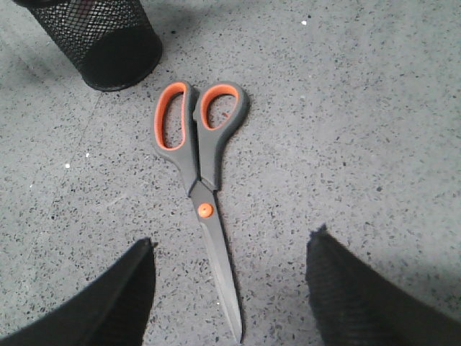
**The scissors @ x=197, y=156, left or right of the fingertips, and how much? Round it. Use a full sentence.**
The left-right offset of the scissors @ x=197, y=156 with respect to the end effector is 1 in left.

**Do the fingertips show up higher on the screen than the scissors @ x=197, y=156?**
No.

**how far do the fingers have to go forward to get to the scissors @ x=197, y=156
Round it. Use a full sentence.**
Measured along the approach axis, the fingertips are short of the scissors @ x=197, y=156 by 6 in.

